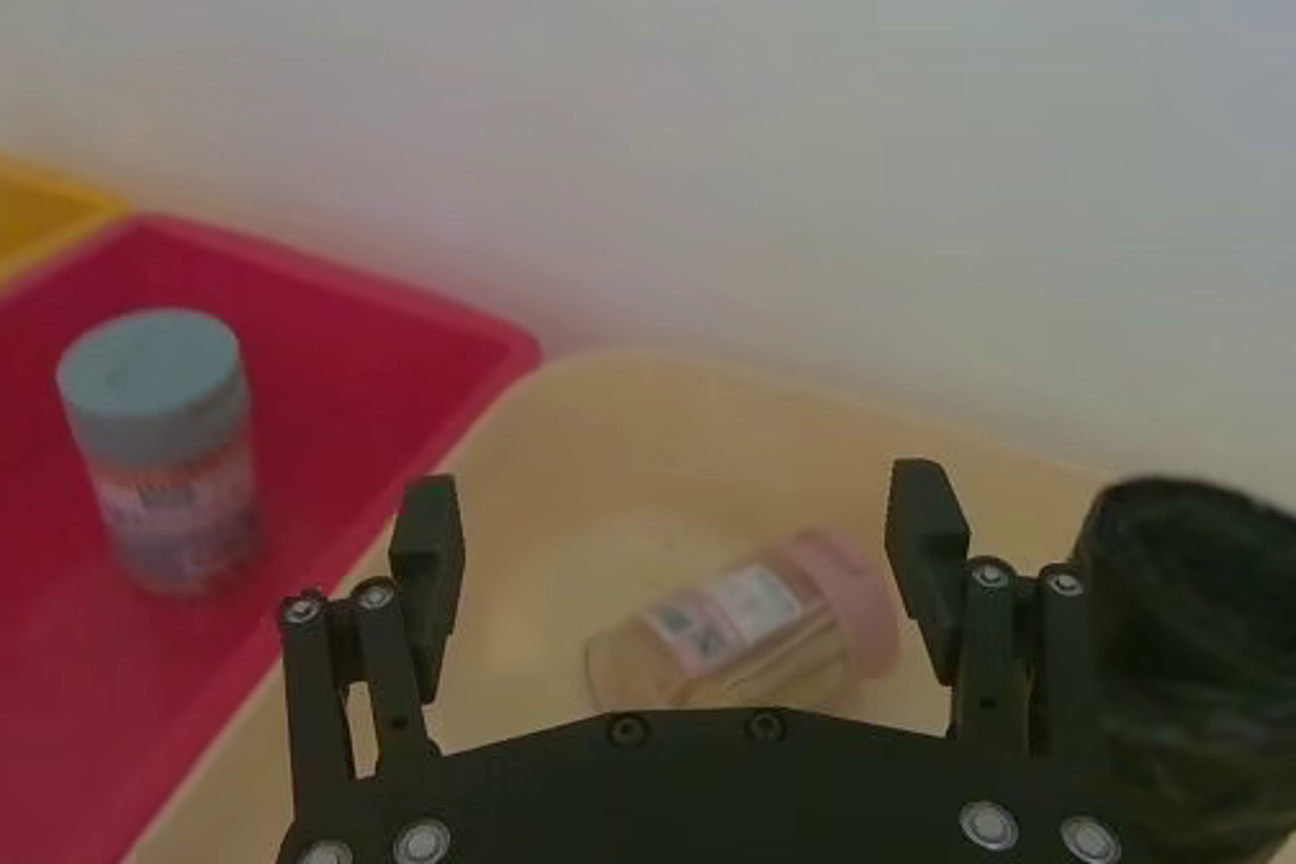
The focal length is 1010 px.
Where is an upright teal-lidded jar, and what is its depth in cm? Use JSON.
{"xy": [163, 453], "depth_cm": 28.2}
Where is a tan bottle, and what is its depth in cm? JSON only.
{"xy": [744, 613], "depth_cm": 24.4}
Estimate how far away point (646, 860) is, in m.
0.099
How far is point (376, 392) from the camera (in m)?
0.368
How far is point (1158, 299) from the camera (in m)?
0.292
